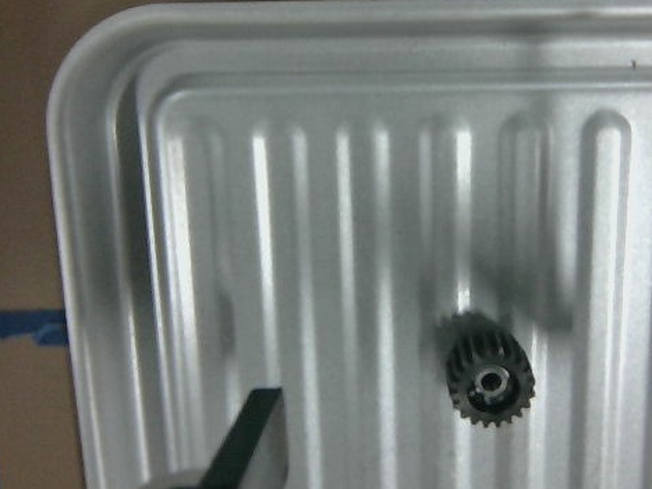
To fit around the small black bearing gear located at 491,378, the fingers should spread 2 cm.
